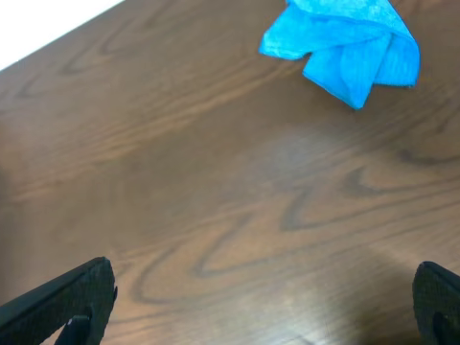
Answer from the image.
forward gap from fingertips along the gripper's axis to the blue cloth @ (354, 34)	15.7 in.
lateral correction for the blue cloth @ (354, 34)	Right.
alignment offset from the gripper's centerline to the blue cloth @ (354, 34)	Right by 5.0 in / up by 2.6 in.
